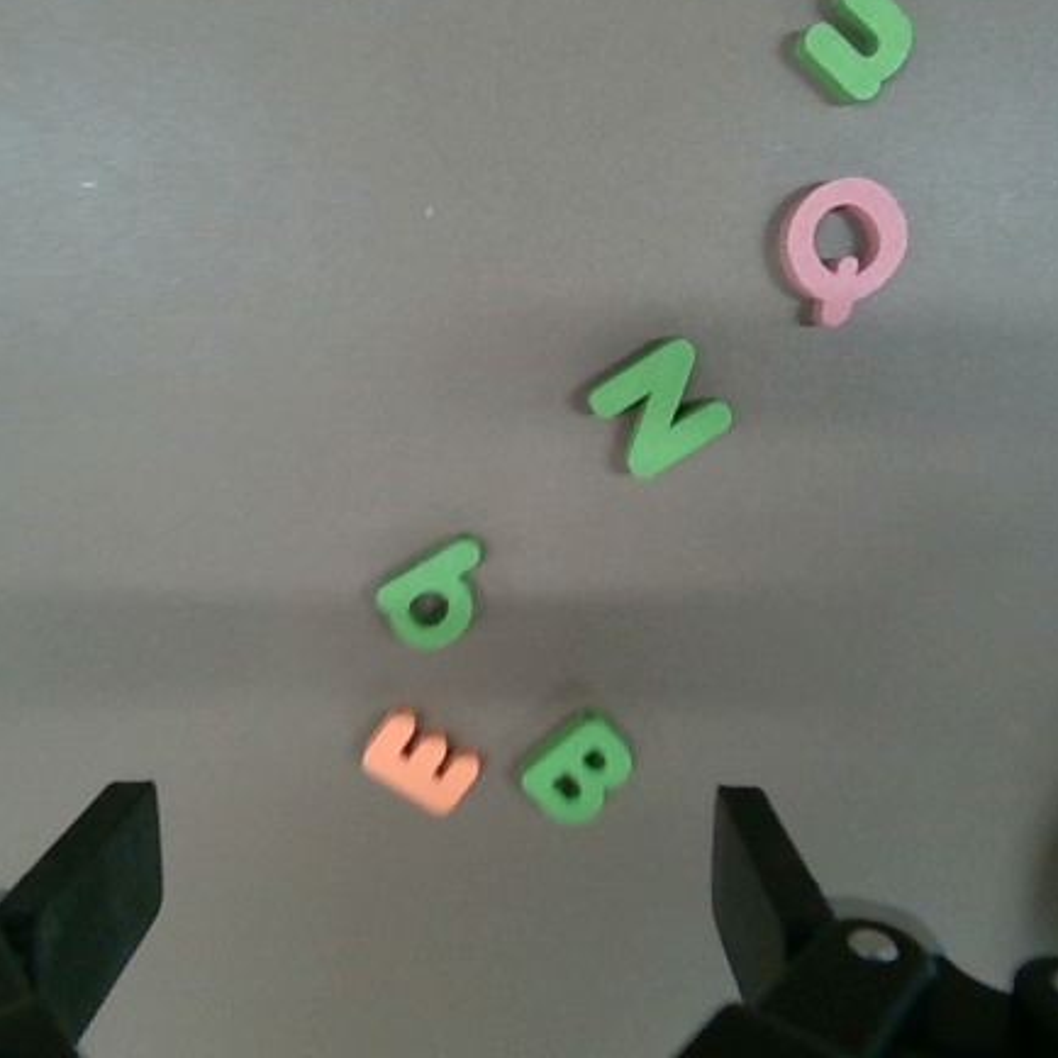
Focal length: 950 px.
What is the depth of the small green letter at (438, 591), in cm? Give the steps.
Physical size ≈ 2.4 cm
Edge pixels: (420, 561), (464, 631)
Size in pixels = sqrt((464 - 420)^2 + (631 - 561)^2) = 83 px
Distance = focal length * physical size / size in pixels = 950 * 2.4 / 83 = 27.5 cm
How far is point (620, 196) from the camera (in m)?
0.25
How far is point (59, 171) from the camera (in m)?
0.25
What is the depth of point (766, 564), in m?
0.28
